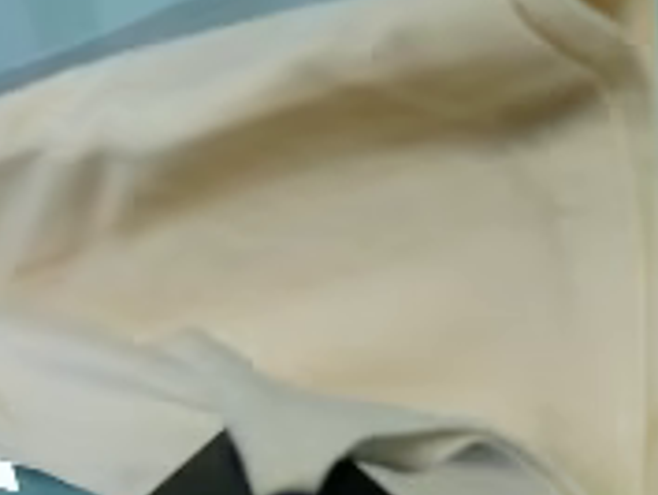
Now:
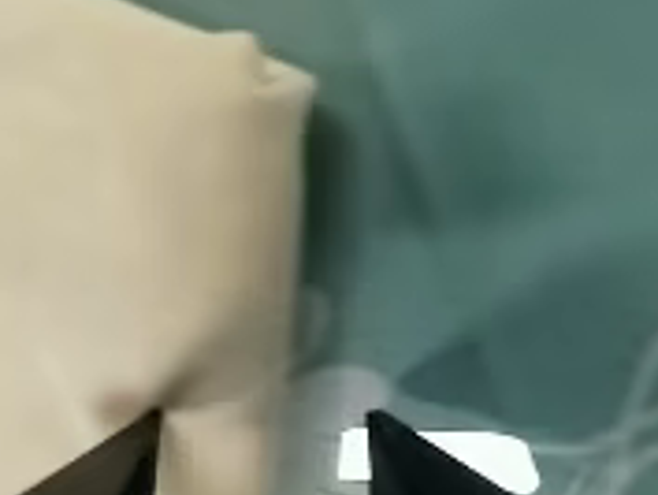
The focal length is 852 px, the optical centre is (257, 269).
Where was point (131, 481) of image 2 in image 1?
on the gripper
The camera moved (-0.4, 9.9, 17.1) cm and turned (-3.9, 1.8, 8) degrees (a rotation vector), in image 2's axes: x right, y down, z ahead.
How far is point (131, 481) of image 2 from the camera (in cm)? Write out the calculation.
Match in image 1: it moves with the camera, so can't triangulate
Depth ≈ 15.9 cm
